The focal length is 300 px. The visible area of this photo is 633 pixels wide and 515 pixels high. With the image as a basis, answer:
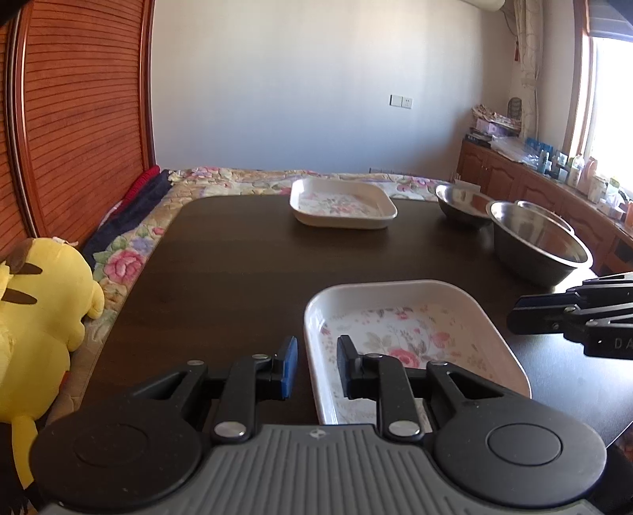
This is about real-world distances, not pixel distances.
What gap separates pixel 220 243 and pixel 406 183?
4.221ft

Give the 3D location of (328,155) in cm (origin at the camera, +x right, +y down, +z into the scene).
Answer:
(6.7, -89.8, 208.4)

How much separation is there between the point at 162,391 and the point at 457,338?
0.20 meters

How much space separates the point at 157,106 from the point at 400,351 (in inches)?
92.60

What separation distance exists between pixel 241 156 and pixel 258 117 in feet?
1.07

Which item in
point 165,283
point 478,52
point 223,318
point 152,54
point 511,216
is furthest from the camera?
point 478,52

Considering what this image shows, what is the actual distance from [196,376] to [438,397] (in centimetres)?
7.6

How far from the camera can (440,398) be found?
7.5cm

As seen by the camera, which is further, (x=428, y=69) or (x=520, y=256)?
(x=428, y=69)

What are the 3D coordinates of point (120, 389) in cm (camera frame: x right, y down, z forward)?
(-14.4, 8.2, 16.6)

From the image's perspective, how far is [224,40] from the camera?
4.889 ft

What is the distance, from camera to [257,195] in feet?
1.51

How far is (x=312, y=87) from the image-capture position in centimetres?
177.8

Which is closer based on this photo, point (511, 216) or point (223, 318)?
point (223, 318)

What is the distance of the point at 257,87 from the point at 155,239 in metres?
1.56

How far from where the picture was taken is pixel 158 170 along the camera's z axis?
1118 millimetres

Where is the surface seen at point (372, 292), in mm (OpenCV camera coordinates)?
(41, 13, 228)

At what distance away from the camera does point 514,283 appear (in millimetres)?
313

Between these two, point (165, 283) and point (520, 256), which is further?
point (520, 256)

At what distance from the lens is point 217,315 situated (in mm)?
241

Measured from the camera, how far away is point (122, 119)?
2.590 ft

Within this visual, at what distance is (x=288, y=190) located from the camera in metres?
1.23

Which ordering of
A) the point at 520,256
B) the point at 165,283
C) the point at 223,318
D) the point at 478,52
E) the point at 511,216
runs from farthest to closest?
the point at 478,52, the point at 511,216, the point at 520,256, the point at 165,283, the point at 223,318
